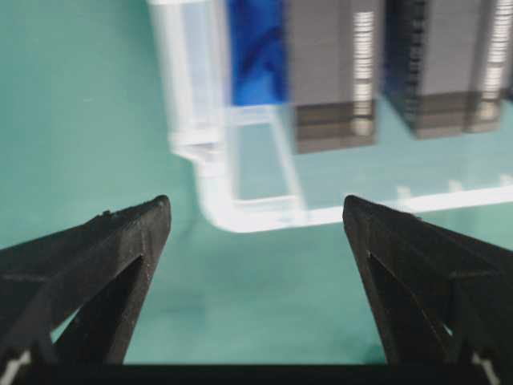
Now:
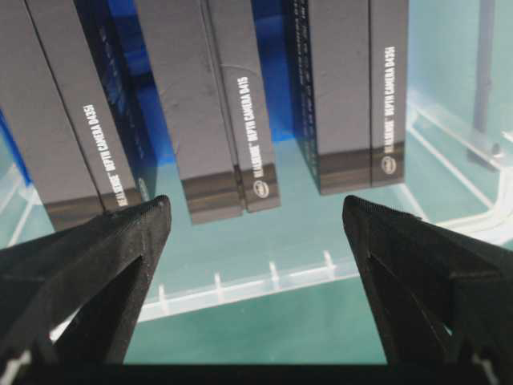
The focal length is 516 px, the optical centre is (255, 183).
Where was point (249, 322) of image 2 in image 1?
hidden
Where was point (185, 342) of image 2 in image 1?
[318, 277]
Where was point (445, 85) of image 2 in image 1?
out of view
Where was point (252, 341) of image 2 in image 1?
hidden
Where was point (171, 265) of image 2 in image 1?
[399, 172]
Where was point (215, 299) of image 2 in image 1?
[453, 202]
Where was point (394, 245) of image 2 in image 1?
on the gripper
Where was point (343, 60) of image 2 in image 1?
out of view
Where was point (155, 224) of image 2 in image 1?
on the gripper
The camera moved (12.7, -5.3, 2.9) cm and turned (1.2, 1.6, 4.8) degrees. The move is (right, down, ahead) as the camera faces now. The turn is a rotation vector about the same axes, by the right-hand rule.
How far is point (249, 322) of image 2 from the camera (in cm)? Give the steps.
In image 1: hidden, so can't triangulate
Depth: about 50.4 cm
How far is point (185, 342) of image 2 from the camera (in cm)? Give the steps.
In image 1: (318, 277)
Lens distortion: small
Corrected for the turn = (318, 277) rotated by (-1.2, -1.6, -4.8) degrees = (312, 283)
Disparity in x = 312 - 185 = 127 px
Pixels from centre = 312 - 255 = 57 px
Depth = (focal length * move right - pixels from centre * move ahead) / disparity = (516 * 12.7 - 57 * 2.9) / 127 = (6553.2 - 165.3) / 127 = 6387.9 / 127 = 50.3 cm
